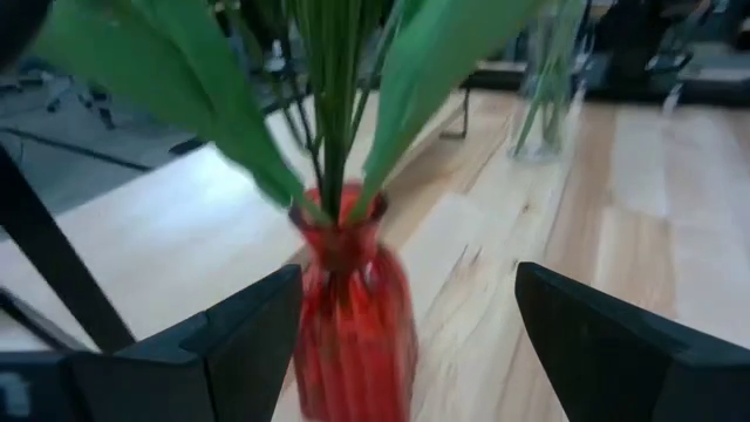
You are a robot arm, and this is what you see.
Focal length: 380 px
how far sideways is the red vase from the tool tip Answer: left: 0.7 inches
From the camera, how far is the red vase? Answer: 6.0 inches
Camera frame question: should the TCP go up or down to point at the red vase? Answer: down
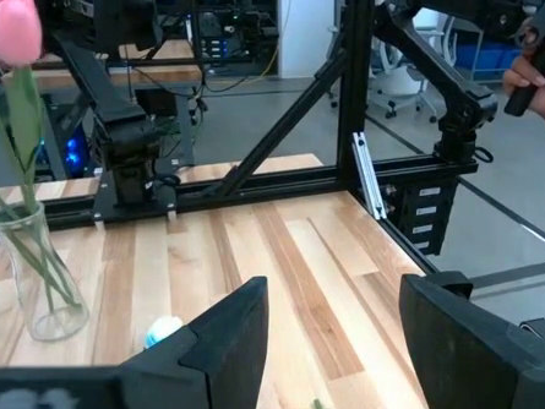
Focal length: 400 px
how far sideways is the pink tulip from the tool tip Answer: left: 7.5 inches
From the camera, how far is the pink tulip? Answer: 9.6 inches
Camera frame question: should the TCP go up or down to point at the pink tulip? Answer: up
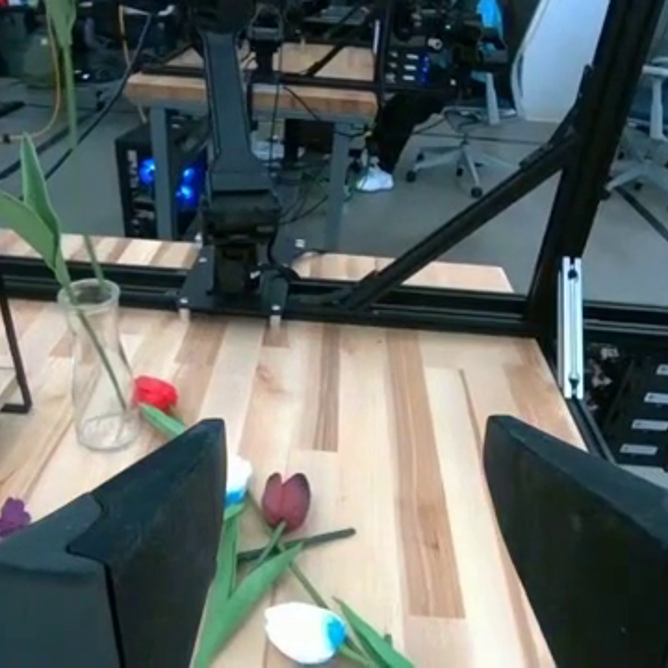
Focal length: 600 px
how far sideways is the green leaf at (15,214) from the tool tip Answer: left: 7.4 inches
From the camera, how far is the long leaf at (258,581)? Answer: 15.9 inches
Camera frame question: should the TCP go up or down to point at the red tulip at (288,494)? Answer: down
